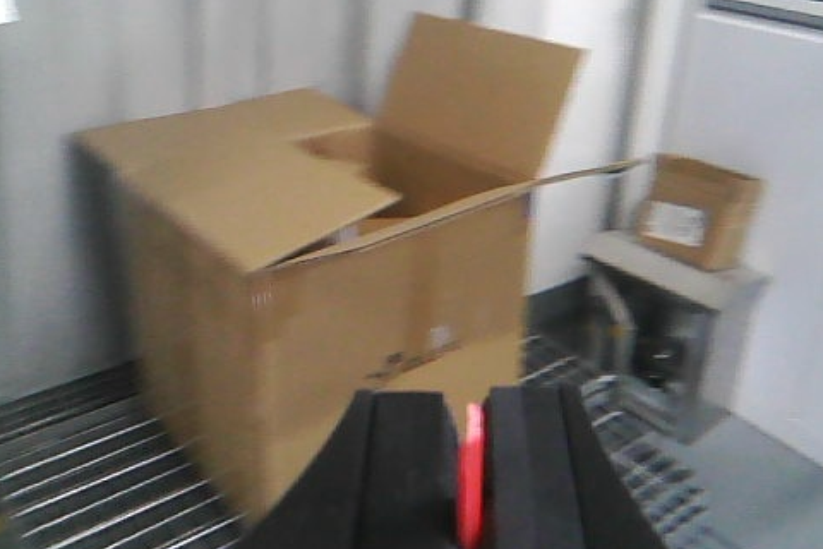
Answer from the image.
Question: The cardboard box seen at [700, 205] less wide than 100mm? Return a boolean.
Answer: false

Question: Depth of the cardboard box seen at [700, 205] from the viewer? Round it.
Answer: 1.69m or so.

